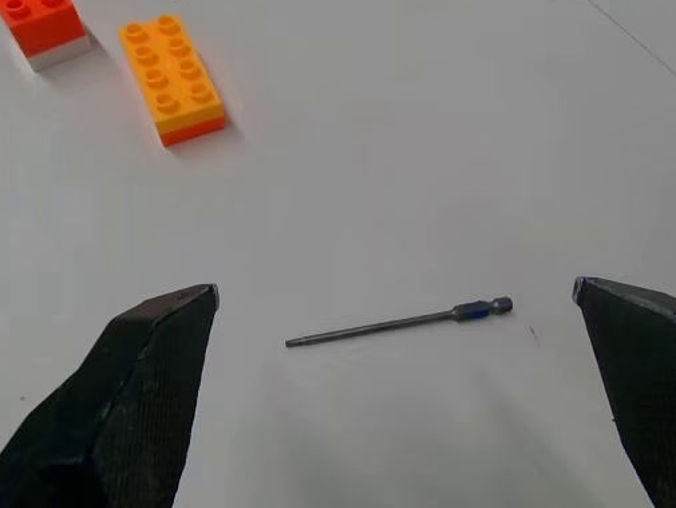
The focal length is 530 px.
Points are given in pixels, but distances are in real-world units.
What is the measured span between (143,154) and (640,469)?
0.22 meters

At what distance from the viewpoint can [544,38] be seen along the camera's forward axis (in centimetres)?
30.1

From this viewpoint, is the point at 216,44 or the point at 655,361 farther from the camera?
the point at 216,44

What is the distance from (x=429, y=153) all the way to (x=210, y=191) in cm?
10.3

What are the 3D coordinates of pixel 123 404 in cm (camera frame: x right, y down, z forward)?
(-2.6, 1.8, 6.4)

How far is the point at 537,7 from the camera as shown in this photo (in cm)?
31.3

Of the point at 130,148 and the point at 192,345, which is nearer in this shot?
the point at 192,345

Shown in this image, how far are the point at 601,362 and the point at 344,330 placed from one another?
0.12 metres

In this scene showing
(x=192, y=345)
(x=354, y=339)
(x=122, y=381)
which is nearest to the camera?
(x=122, y=381)

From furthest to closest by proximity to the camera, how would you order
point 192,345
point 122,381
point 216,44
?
point 216,44 > point 192,345 > point 122,381

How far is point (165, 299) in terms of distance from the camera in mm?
91

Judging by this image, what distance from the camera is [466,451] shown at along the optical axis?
188 millimetres

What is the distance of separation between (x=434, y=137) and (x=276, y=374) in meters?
0.14

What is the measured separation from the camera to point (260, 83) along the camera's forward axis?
0.26 metres

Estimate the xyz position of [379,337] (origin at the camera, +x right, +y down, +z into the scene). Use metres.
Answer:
(0.016, 0.033, 0.208)

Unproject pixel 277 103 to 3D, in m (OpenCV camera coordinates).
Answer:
(-0.029, -0.073, 0.258)

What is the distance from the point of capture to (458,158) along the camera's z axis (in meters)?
0.25

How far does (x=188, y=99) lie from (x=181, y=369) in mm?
180

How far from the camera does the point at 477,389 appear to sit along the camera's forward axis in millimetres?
202

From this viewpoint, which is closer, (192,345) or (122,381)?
(122,381)

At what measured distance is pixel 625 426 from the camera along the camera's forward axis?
0.08m

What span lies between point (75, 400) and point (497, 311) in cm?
18.1

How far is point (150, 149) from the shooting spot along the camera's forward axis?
0.788 ft
